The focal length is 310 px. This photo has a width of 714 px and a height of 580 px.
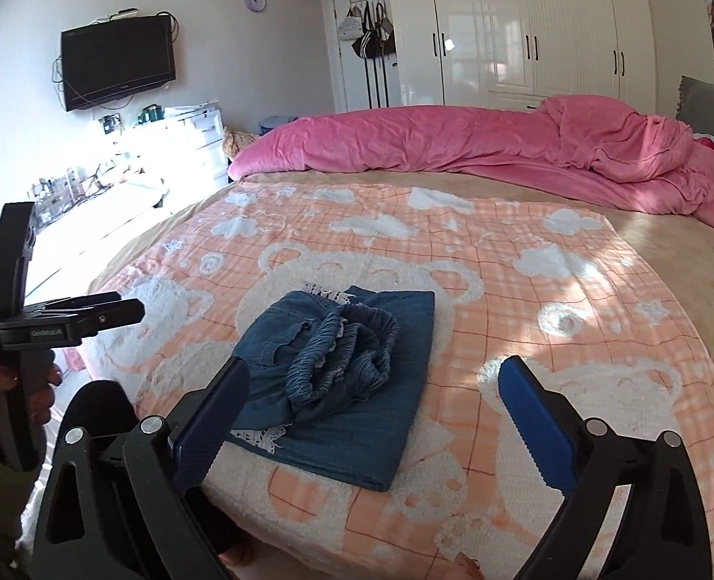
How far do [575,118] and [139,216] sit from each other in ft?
6.09

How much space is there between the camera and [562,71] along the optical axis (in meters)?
1.69

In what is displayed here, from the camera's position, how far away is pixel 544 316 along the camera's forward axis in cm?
34.1

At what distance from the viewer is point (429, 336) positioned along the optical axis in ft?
1.08

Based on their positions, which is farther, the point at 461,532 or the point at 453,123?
the point at 453,123

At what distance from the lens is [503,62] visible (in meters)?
1.89

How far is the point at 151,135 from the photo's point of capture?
1.26 m

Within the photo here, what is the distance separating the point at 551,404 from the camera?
7.4 centimetres

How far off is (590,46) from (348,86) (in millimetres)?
2670

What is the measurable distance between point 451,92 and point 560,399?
290.5 cm

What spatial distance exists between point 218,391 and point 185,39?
2.46 meters

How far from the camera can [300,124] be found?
1027 millimetres

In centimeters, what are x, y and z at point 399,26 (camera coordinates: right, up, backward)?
(34.7, 231.1, -202.5)

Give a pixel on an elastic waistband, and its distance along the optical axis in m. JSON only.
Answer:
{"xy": [342, 379], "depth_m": 0.257}

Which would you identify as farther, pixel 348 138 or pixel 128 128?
pixel 128 128

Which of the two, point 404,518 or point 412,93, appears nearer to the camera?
point 404,518

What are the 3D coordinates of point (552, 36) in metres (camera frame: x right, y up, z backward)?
(1.569, 2.047, -1.537)

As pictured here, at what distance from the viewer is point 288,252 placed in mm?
552
